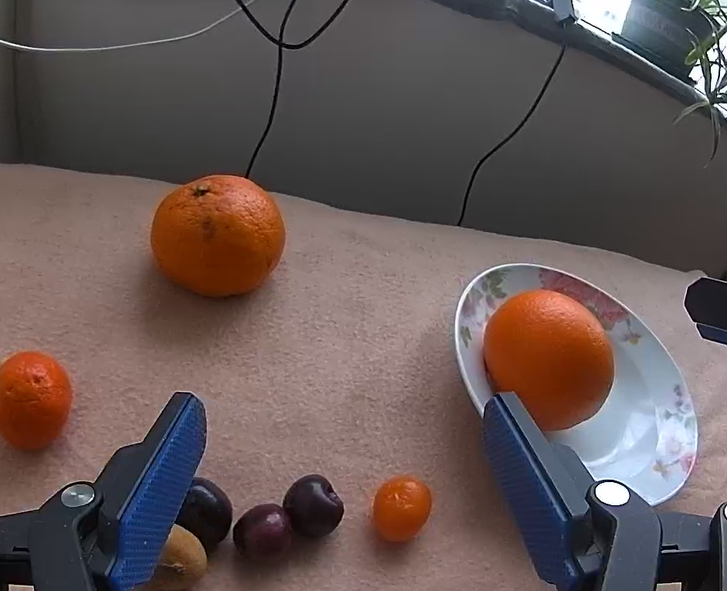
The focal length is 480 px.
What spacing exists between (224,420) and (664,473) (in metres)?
0.238

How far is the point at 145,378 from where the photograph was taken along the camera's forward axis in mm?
204

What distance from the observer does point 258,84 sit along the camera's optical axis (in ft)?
1.314

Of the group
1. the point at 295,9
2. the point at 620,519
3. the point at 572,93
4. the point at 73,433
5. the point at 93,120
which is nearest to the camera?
the point at 620,519

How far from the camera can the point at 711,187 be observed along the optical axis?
59.6cm

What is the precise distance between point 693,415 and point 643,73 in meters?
0.418

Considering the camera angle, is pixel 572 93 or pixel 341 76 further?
pixel 572 93

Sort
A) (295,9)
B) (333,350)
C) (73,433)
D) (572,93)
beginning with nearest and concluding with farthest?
(73,433) < (333,350) < (295,9) < (572,93)

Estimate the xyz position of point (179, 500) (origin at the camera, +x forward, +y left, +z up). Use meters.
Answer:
(0.092, 0.040, -0.045)

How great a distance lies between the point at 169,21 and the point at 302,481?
39.0 cm

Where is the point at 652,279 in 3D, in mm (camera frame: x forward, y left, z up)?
(441, -309, 14)

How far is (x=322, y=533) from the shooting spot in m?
0.169

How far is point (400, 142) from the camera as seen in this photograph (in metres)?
0.465

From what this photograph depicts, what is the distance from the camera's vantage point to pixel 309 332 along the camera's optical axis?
25.6 cm

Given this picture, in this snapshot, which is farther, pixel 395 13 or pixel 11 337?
pixel 395 13

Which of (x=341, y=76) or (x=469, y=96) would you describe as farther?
(x=469, y=96)

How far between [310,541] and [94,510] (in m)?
0.124

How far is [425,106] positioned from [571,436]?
1.106 feet

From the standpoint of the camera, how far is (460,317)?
0.253 m

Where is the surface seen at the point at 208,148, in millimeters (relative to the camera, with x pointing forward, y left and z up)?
(435, 152, 144)

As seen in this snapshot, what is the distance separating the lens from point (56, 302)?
21.3 cm

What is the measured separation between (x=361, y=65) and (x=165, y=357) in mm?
322

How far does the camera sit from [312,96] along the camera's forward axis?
417 millimetres
